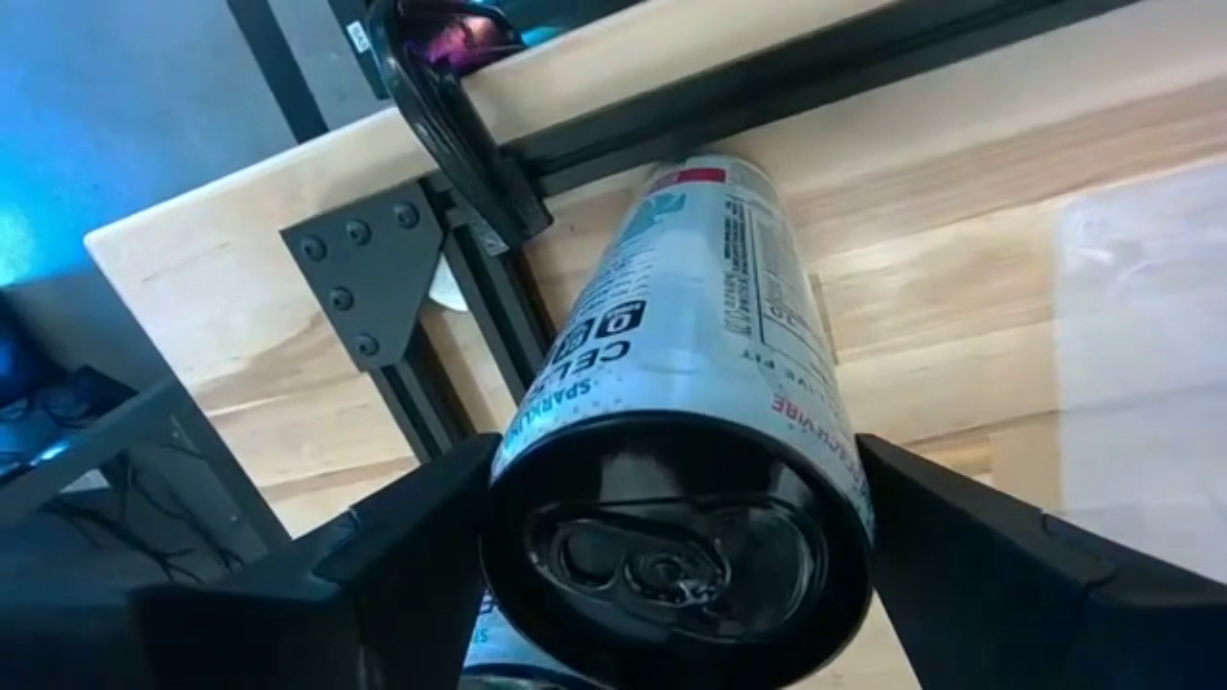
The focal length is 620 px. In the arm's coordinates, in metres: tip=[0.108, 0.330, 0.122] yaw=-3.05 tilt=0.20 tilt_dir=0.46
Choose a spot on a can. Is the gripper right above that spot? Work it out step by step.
Can: pixel (679, 533)
Going straight down, the gripper lands at: (676, 459)
Error right in the image ≈ 0.004 m
Error up in the image ≈ 0.006 m (measured parallel to the ground, though from here the point appears below the landing spot)
Image right, in the arm's axes = (cos(yaw), sin(yaw)) = (cos(-3.05), sin(-3.05)) = (-0.996, -0.091)
Image up, in the arm's axes = (-sin(yaw), cos(yaw)) = (0.091, -0.996)
Move = error right * image right + error up * image up = 0.004 * (-0.996, -0.091) + 0.006 * (0.091, -0.996) = (-0.003, -0.006) m
Goal = tip + move = (0.108, 0.330) + (-0.003, -0.006) = (0.105, 0.324) m
Distance to move = sqrt((-0.003)^2 + (-0.006)^2) = 0.007 m
Lined up (within 0.02 m)? 0.007 < 0.02, so yes
